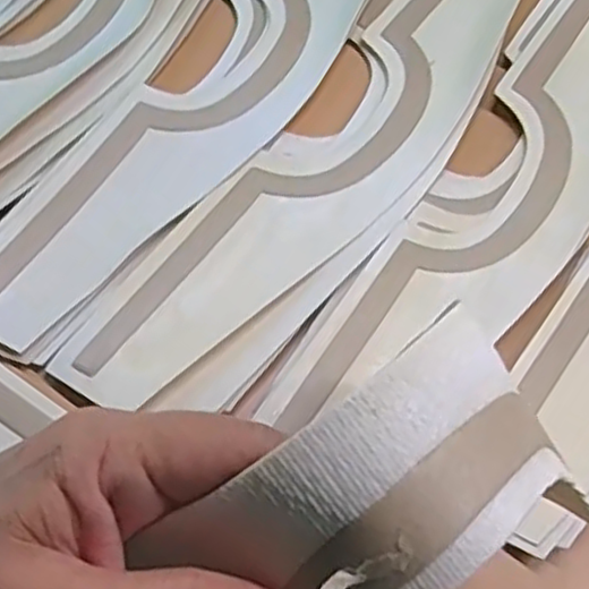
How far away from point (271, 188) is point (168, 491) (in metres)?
0.30

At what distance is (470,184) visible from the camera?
1.507 ft

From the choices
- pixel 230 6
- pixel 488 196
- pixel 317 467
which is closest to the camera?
pixel 317 467

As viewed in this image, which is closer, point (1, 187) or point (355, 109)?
point (1, 187)

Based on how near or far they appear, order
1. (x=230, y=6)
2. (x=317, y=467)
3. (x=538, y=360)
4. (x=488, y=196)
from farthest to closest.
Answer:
(x=230, y=6), (x=488, y=196), (x=538, y=360), (x=317, y=467)

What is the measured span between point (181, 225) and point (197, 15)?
0.533 feet

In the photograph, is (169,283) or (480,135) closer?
(169,283)

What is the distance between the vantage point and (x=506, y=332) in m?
0.41

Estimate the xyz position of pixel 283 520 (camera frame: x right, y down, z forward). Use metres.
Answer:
(-0.002, 0.047, 0.166)

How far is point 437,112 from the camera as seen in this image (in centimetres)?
47.7

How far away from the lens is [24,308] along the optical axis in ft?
1.29

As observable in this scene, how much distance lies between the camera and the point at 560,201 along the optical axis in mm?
452

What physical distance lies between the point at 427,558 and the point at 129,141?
339 mm

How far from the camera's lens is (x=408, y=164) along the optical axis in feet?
1.51

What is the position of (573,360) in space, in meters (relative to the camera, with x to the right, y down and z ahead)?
(0.140, 0.033, 0.407)

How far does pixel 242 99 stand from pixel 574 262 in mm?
209

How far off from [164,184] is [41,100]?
0.09 m

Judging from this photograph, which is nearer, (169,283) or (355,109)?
(169,283)

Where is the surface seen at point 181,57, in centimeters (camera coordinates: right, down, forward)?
(-6.9, -14.5, 49.0)

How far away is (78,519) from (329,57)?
388 millimetres

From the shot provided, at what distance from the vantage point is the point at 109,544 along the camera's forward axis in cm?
16.7

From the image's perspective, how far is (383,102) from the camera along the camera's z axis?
0.48 m

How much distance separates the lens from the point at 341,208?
44.4 centimetres
